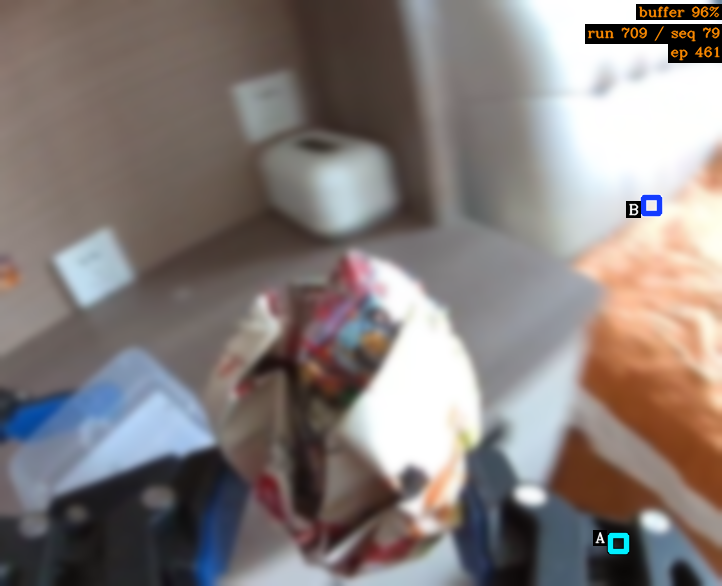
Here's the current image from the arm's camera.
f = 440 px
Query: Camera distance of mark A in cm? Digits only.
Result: 6.5
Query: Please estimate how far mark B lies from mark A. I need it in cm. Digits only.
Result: 98.9
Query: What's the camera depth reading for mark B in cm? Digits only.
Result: 81.0
